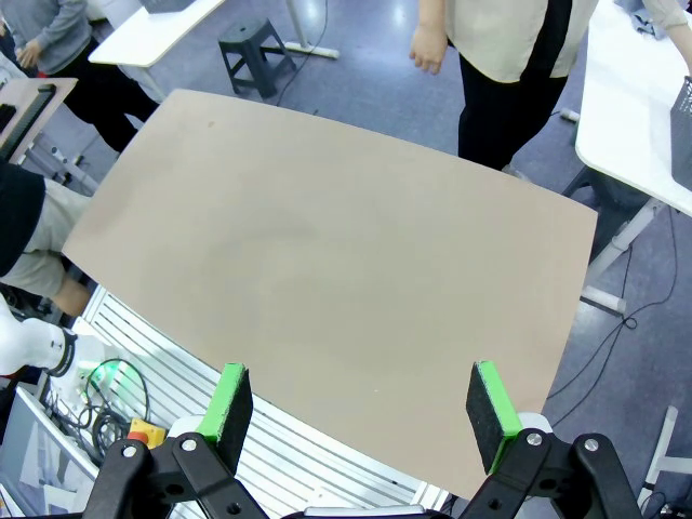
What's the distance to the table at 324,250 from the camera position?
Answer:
I'd say 750 mm.
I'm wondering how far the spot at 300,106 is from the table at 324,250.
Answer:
Roughly 1683 mm.
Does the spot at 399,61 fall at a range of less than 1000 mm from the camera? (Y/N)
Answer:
N
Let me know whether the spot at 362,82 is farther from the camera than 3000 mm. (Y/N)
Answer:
N
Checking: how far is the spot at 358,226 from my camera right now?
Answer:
It's 757 mm away.
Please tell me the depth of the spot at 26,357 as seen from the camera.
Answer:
Estimated at 621 mm.
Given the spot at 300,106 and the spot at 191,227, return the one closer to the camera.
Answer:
The closer one is the spot at 191,227.
